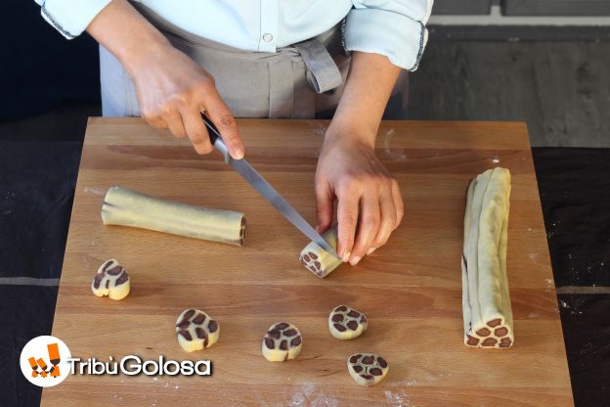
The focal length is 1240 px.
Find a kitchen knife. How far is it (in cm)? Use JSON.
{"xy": [266, 189], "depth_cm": 138.6}
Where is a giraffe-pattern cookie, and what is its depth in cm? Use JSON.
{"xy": [196, 330], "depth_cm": 128.4}
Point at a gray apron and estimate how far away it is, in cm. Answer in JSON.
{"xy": [252, 75], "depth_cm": 150.0}
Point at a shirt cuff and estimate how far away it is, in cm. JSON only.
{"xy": [386, 35], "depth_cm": 144.4}
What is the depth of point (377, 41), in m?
1.44
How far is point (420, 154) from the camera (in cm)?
148.8
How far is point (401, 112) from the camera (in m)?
1.65
